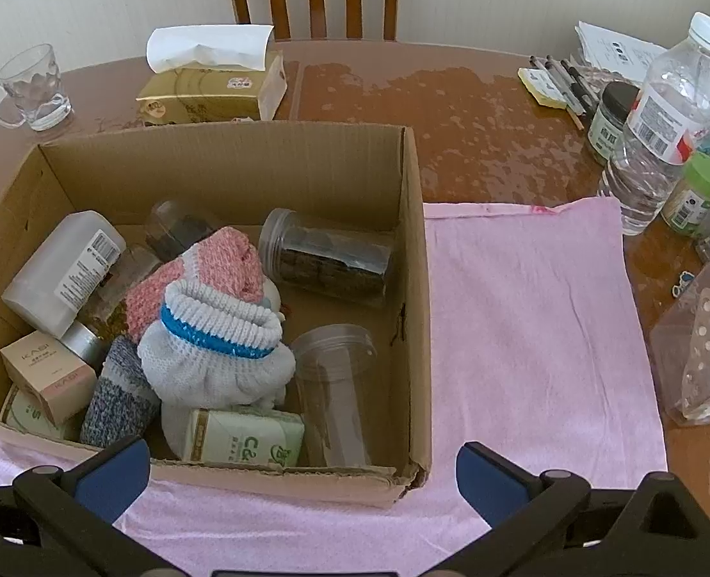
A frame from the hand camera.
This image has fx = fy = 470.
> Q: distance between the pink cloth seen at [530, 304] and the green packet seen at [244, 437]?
about 0.235 m
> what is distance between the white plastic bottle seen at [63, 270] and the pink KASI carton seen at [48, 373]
about 0.069 m
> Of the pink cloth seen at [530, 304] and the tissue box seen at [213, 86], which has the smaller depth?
the pink cloth
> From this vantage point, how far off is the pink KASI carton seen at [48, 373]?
about 0.263 m
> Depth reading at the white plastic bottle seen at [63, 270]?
about 0.268 m
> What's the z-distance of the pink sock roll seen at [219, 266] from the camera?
about 0.258 m
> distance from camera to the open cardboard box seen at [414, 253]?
about 0.254 m
